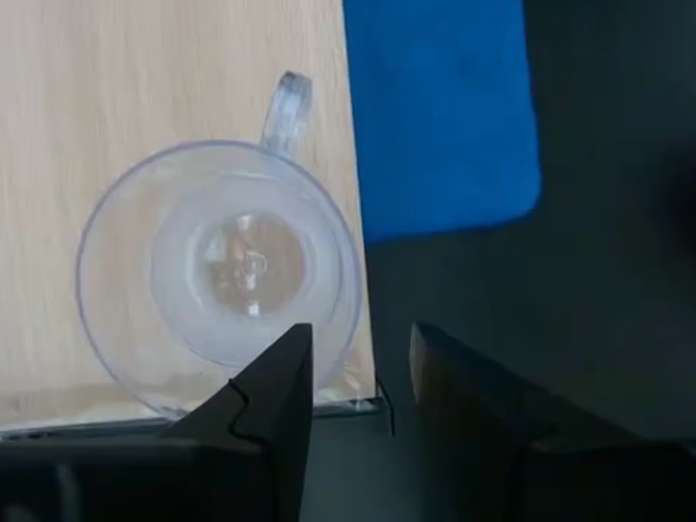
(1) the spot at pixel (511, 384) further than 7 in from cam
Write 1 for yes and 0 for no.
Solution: 0
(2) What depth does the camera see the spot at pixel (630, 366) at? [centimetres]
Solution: 36.4 cm
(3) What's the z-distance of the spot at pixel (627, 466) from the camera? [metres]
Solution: 0.043 m
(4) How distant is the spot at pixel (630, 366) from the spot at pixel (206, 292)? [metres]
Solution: 0.327 m
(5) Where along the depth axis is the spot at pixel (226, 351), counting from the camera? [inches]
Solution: 7.9 in
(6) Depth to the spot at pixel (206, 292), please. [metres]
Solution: 0.197 m
